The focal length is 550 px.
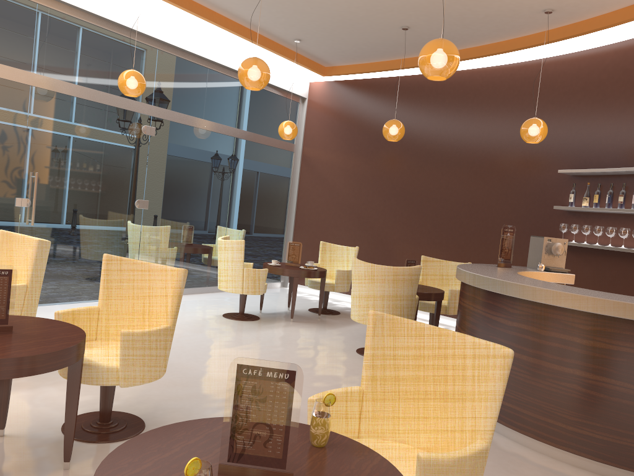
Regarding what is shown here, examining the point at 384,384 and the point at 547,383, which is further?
the point at 547,383

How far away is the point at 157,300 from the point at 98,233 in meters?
3.84

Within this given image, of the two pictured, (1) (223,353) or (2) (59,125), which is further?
(2) (59,125)

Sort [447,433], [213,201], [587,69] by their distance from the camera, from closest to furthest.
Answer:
[447,433] < [587,69] < [213,201]

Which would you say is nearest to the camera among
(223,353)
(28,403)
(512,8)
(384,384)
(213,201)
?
(384,384)

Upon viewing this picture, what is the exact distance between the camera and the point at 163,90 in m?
7.55

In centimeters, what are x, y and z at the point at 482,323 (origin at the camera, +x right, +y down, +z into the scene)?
(125, 64, 415)

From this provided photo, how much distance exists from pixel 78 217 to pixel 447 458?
6.03 m

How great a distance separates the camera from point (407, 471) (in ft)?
7.06

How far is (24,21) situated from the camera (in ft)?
19.5

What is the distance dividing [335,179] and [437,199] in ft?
6.55

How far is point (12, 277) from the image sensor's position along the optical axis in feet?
8.91

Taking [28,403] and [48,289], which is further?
[48,289]

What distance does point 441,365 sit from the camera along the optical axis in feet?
7.81

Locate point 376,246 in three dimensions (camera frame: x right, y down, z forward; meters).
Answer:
(0.98, 0.14, 9.13)

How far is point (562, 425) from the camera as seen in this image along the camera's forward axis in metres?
3.53

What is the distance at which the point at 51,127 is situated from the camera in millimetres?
6328

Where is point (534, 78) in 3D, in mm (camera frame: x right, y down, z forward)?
(2929, -2146, 7390)

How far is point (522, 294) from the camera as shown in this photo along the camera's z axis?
12.3 feet

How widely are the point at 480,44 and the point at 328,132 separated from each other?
10.1 feet

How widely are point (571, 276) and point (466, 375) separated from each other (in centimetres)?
371

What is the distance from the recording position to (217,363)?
16.2 feet

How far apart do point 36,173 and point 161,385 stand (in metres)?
3.37
